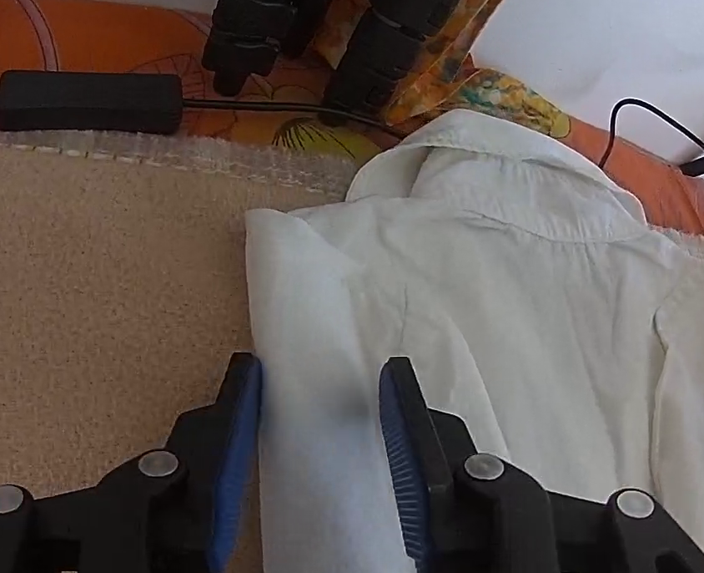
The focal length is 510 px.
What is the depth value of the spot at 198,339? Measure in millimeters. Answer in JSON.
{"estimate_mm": 132}
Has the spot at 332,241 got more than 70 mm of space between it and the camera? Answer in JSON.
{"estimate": true}
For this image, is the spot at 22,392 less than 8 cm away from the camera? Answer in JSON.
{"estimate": false}
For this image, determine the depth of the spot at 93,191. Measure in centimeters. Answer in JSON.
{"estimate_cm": 13.6}
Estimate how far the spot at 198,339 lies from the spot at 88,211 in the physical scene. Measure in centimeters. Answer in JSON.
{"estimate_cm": 5.0}
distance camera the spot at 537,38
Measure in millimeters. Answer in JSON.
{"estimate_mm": 242}
